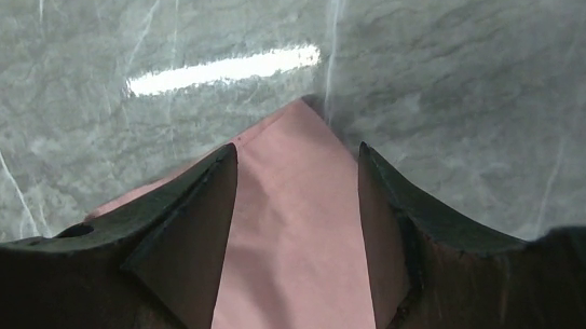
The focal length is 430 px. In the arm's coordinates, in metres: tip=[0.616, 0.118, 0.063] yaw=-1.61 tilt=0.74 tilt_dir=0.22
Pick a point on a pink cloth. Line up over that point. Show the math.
Pink cloth: at (294, 304)
Where the gripper would land: (321, 129)
Offset right in the picture ≈ -0.013 m
Offset up in the picture ≈ -0.091 m
Picture right, in the arm's axes = (cos(yaw), sin(yaw)) = (cos(-1.61), sin(-1.61)) = (-0.039, -0.999)
Picture up, in the arm's axes = (-sin(yaw), cos(yaw)) = (0.999, -0.039)
Move = offset right · picture right + offset up · picture up = -0.013 · (-0.039, -0.999) + (-0.091) · (0.999, -0.039) = (-0.090, 0.017) m
Goal = tip + move = (0.616, 0.118) + (-0.090, 0.017) = (0.526, 0.135) m
Length of the move = √((-0.090)² + 0.017²) = 0.092 m
Lined up to begin with (within 0.02 m)? 0.092 ≥ 0.02, so no
